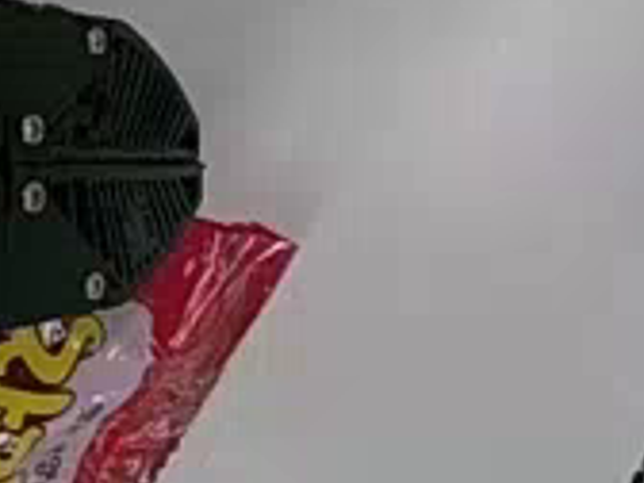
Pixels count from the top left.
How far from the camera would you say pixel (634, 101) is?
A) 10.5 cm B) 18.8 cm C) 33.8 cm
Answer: C)
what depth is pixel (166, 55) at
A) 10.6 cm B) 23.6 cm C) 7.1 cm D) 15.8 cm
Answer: B)
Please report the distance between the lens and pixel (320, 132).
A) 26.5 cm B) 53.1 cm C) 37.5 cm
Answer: A)
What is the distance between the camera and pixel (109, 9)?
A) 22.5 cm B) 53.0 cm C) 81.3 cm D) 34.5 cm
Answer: A)
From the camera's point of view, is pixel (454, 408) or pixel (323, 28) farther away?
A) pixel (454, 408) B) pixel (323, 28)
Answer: A)
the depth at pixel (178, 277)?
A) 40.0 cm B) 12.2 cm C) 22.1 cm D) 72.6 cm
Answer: C)
